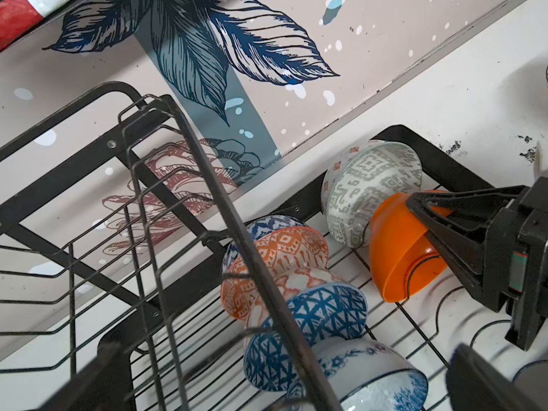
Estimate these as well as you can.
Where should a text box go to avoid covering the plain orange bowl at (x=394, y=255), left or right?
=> left
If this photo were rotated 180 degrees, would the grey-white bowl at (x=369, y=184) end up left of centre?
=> yes
